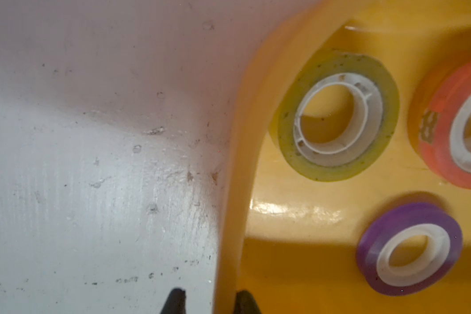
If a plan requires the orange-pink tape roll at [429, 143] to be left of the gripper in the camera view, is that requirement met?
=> no
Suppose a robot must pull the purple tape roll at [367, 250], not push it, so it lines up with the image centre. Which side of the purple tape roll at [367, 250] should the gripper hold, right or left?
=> left
